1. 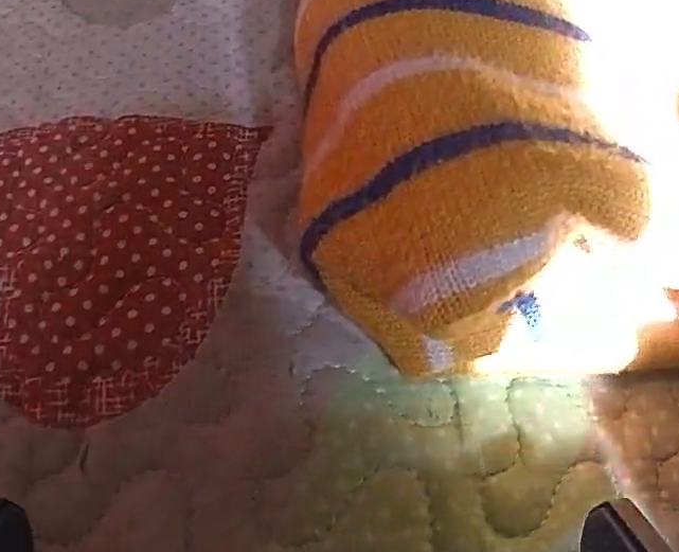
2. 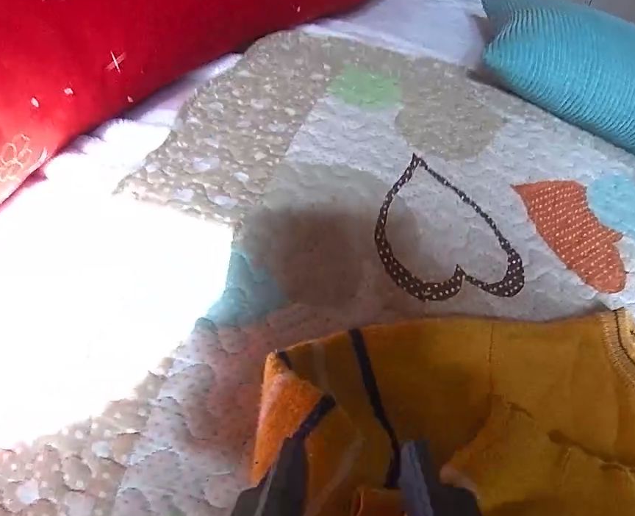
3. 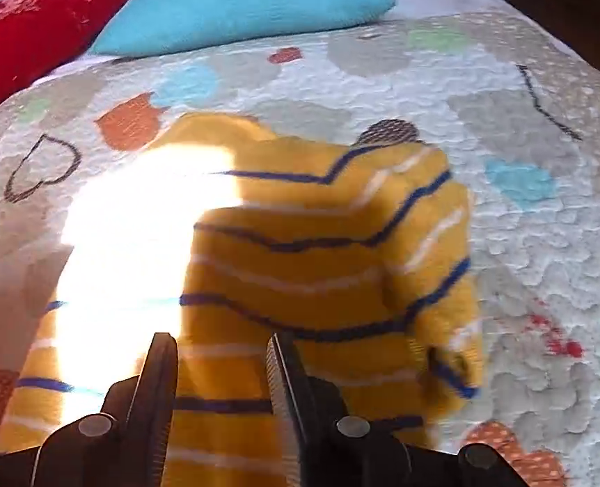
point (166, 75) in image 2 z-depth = 35 cm
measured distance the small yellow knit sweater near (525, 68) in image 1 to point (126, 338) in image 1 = 10 cm
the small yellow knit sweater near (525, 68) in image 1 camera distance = 11 cm
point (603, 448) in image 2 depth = 18 cm
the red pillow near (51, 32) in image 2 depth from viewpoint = 23 cm
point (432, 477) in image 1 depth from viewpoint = 13 cm
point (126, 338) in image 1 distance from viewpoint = 14 cm
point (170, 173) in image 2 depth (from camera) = 29 cm
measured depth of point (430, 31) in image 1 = 12 cm
